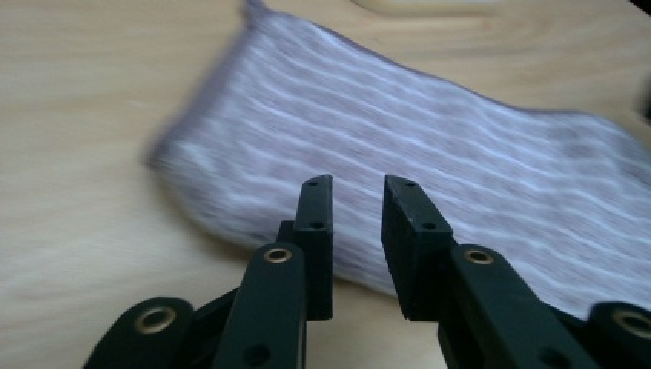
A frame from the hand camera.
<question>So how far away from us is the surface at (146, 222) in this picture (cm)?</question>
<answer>Estimated at 12.7 centimeters.</answer>
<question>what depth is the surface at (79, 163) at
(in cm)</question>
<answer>Roughly 13.3 centimeters from the viewpoint.</answer>
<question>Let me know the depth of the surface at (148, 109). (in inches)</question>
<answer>The camera is 6.1 inches from the surface at (148, 109).</answer>
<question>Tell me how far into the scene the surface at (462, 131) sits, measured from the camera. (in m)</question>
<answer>I'd say 0.202 meters.</answer>
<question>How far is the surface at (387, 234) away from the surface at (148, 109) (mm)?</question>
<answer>It's about 126 millimeters.</answer>
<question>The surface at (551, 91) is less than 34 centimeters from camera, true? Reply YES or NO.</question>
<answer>YES</answer>
